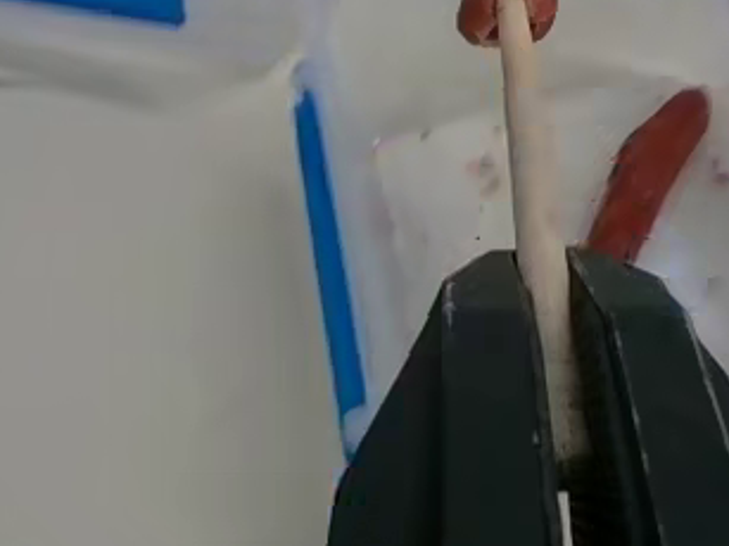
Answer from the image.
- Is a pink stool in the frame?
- No
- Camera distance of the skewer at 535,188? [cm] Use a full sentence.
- The skewer at 535,188 sits 9.9 centimeters from the camera.
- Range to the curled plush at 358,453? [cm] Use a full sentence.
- I can't see the curled plush here.
